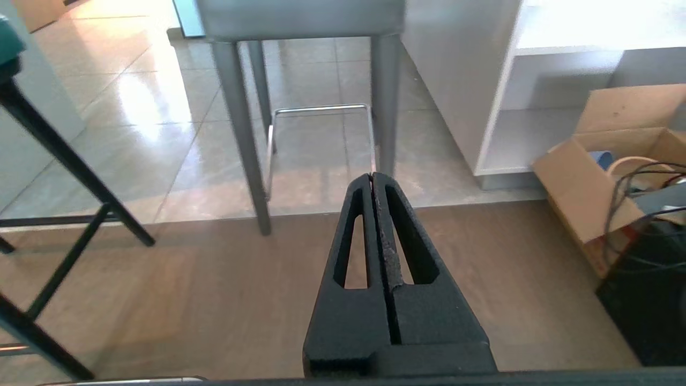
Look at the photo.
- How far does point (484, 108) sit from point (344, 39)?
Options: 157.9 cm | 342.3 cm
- 157.9 cm
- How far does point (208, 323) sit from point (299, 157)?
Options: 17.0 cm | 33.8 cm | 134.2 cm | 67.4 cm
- 67.4 cm
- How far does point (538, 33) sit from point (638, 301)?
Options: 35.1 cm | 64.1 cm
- 64.1 cm
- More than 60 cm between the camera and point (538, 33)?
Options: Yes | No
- Yes
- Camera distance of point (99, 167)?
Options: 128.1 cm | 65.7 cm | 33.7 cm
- 128.1 cm
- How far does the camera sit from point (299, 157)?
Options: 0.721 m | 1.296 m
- 1.296 m
